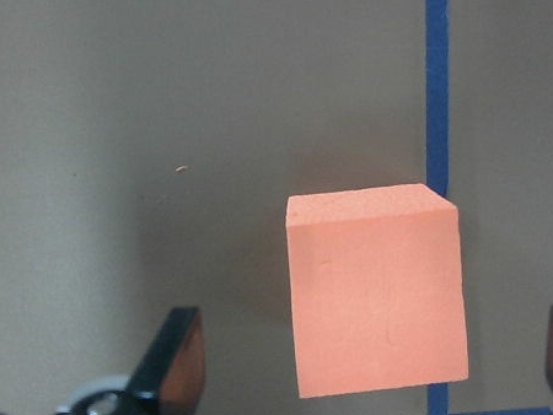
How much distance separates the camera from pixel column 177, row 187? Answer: Approximately 25 centimetres.
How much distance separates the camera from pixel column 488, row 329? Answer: Approximately 26 centimetres.
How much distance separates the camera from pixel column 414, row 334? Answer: Approximately 20 centimetres.
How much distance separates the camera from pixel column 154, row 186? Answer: Approximately 25 centimetres.
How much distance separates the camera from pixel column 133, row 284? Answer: Approximately 26 centimetres.
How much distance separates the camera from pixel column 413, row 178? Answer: Approximately 25 centimetres.
